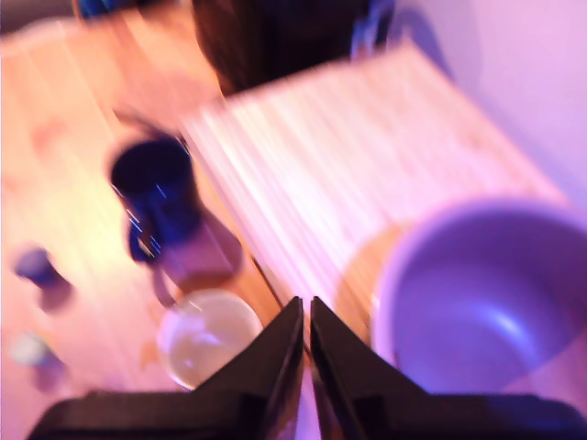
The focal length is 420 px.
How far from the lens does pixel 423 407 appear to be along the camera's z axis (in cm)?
5.5

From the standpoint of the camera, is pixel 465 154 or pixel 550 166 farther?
pixel 550 166

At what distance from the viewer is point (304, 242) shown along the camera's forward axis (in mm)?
348

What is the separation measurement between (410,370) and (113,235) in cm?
36.2

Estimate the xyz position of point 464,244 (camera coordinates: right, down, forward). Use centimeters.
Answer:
(11.2, 1.7, 28.4)

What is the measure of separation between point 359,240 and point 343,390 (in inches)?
10.94

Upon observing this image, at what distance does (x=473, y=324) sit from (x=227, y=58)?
42.4cm

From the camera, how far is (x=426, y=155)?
410 mm

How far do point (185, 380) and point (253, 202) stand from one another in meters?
0.161

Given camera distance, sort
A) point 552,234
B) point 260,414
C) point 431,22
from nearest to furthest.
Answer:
point 260,414 → point 552,234 → point 431,22

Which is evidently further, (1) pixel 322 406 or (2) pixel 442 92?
(2) pixel 442 92

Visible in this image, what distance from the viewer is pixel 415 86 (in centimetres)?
46.1

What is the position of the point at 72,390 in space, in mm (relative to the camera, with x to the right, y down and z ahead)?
(-216, 164, 401)

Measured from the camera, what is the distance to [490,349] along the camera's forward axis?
314 mm

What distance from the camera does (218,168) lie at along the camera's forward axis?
0.378 m

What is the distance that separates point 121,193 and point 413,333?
29.5cm

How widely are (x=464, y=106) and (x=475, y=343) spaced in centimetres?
25.7

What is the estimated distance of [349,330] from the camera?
10.6 cm

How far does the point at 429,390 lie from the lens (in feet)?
0.975

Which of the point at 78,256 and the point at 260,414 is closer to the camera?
the point at 260,414

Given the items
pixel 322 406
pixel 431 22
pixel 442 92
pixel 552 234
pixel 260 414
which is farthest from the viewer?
pixel 431 22

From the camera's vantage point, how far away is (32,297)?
44.2 cm

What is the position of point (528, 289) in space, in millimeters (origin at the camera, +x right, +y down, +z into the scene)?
(169, 51, 309)
